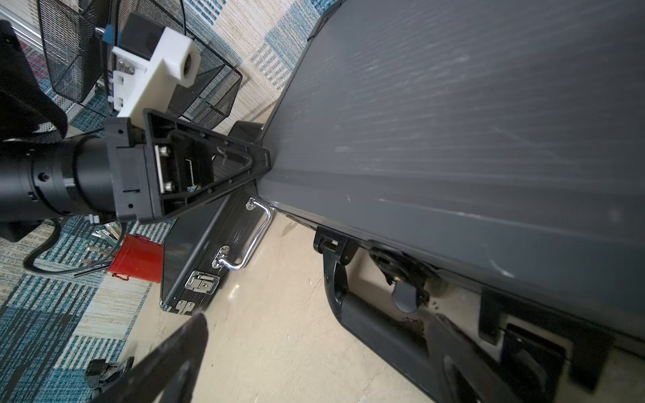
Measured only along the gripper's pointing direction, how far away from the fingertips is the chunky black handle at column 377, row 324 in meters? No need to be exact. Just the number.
0.04
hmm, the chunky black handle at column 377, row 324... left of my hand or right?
right
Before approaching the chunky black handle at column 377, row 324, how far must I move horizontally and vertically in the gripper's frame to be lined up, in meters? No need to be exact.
0.04 right and 0.05 down
